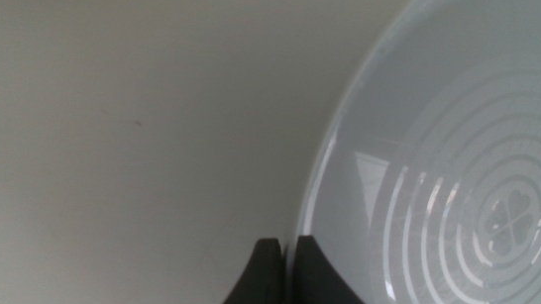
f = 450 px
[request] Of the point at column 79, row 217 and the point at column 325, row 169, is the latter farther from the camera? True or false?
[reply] False
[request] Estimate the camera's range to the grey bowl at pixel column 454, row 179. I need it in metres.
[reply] 0.137 m
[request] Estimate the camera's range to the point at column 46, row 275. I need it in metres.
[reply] 0.179 m
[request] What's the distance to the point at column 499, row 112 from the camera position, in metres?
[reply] 0.137 m
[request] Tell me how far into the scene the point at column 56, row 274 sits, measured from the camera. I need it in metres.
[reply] 0.180 m
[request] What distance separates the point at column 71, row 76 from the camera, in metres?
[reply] 0.176 m
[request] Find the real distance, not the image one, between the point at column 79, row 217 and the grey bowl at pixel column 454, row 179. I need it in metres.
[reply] 0.140 m
